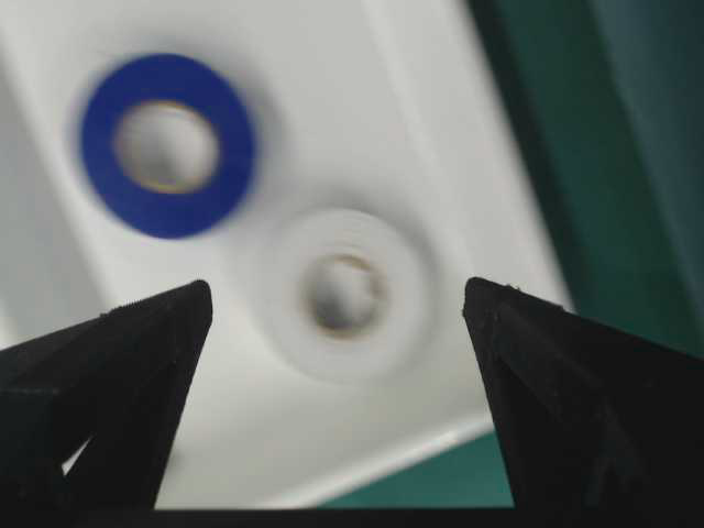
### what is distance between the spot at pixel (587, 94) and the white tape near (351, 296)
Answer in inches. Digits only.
5.9

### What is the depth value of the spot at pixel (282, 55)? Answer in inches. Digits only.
12.2

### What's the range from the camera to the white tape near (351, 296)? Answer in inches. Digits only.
12.2

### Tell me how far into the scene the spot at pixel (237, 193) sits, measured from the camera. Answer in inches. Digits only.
11.4

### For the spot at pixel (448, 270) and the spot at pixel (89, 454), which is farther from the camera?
spot at pixel (448, 270)

